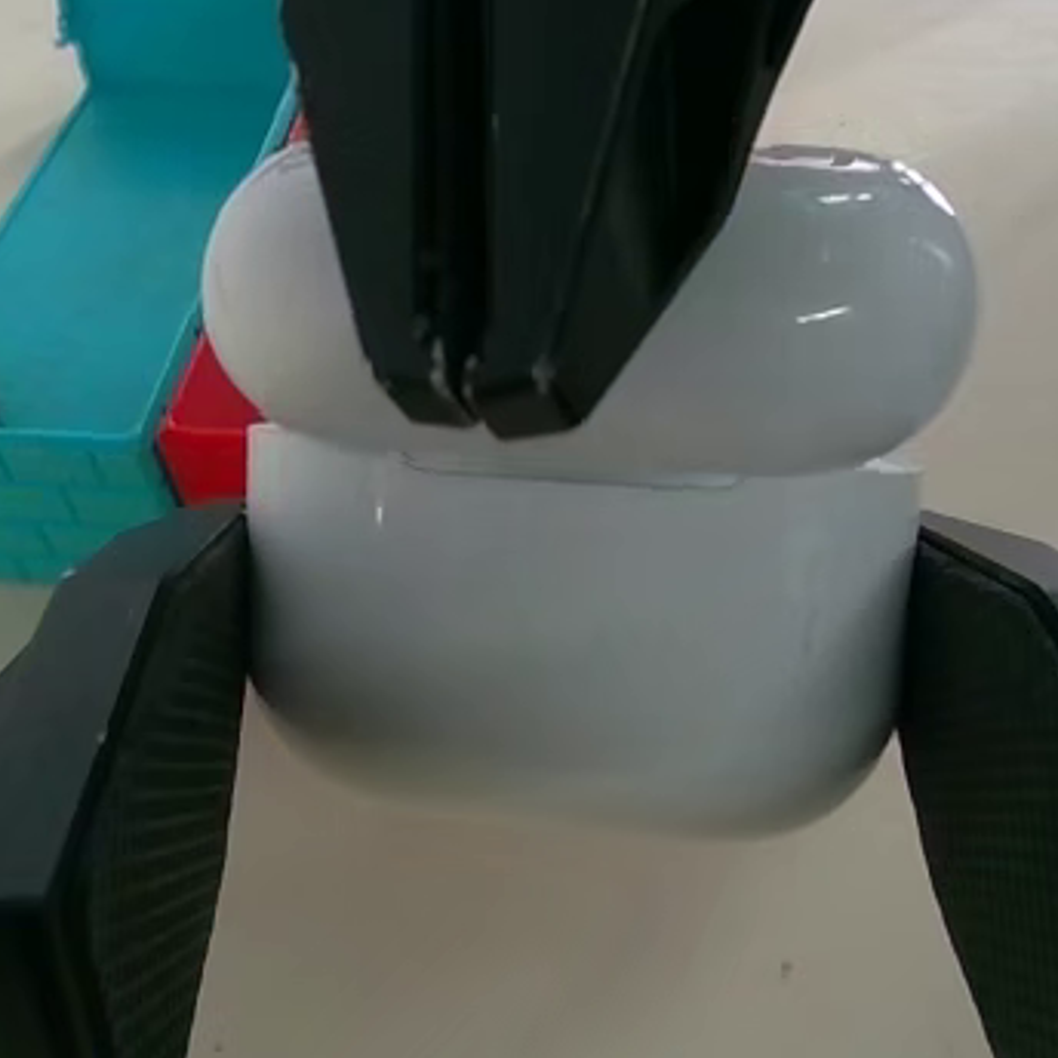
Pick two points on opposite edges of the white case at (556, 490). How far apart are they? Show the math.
Actual size ≈ 5.0 cm
Edge pixels: (247, 490), (918, 490)
Size in pixels = 918 - 247 = 671 px
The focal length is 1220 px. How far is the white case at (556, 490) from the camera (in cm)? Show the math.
Depth = focal length × actual size / size in pixels = 1220 × 5.0 / 671 = 9.1 cm
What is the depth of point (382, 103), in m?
0.07
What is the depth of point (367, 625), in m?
0.09
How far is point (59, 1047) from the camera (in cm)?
6.2
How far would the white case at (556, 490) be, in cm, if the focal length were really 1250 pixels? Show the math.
Depth = focal length × actual size / size in pixels = 1250 × 5.0 / 671 = 9.3 cm
